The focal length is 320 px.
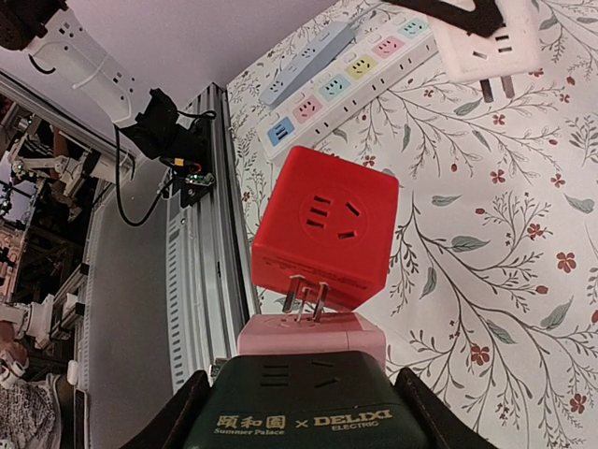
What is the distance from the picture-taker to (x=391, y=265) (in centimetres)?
26.6

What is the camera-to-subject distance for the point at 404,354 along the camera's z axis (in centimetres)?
22.9

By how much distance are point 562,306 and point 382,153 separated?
221 millimetres

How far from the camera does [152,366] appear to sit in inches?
15.78

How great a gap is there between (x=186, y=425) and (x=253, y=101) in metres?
0.508

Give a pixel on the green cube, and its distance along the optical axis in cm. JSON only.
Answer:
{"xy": [304, 412], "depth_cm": 6.6}

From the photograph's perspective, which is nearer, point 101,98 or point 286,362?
point 286,362

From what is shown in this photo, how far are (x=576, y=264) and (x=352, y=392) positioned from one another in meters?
0.215

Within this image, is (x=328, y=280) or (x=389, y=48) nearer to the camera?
(x=328, y=280)

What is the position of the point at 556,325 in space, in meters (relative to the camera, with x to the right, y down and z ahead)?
(0.183, 0.073, 0.168)

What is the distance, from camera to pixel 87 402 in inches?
18.99

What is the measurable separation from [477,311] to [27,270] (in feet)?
12.661

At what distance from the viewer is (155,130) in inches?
16.73

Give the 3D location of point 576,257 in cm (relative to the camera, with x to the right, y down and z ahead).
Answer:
(20.6, 2.6, 17.5)

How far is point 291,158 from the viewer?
151mm

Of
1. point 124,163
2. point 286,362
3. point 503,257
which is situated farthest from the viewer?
point 124,163

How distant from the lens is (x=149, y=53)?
0.551 metres

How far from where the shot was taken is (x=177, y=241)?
0.471 m
